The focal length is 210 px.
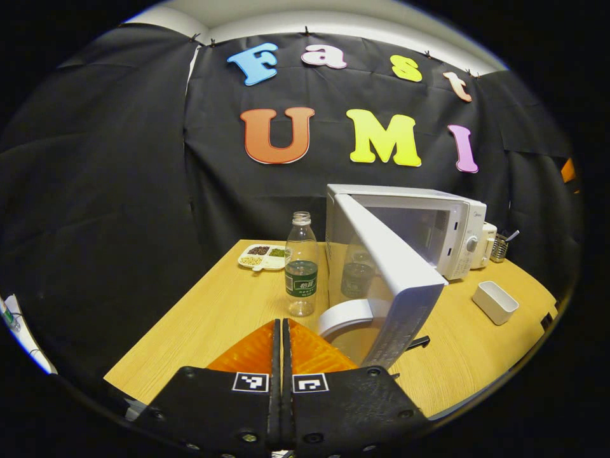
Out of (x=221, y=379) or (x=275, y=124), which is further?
(x=275, y=124)

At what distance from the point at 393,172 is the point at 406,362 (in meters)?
0.824

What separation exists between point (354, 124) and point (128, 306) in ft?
4.144

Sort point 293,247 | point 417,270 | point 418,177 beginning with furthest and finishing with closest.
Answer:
1. point 418,177
2. point 293,247
3. point 417,270

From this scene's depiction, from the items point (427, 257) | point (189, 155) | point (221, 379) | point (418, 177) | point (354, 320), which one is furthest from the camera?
point (418, 177)

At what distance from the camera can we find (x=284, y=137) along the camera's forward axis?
2.483ft

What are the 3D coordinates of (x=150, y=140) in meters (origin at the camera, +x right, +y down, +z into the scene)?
(-0.566, -0.383, 0.526)

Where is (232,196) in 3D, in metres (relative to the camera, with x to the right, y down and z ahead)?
(-0.294, -0.154, 0.784)

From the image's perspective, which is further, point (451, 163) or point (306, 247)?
point (451, 163)

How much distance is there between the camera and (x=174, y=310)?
1.103ft

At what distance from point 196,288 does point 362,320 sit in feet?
1.448

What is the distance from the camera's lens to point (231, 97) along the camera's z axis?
2.208 feet

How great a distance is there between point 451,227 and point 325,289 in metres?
0.364

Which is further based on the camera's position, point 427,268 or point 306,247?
point 306,247

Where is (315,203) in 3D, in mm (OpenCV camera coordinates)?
(43, -115, 816)

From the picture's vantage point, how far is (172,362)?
0.669 feet

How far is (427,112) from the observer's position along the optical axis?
72.7 centimetres

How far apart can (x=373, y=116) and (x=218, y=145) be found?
0.697m

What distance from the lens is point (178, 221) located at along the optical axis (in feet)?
2.319

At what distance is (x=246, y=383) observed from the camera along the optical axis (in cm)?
5.8

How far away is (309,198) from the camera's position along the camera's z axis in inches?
31.93

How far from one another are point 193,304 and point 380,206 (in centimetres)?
46.9

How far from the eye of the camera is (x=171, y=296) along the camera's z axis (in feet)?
2.267
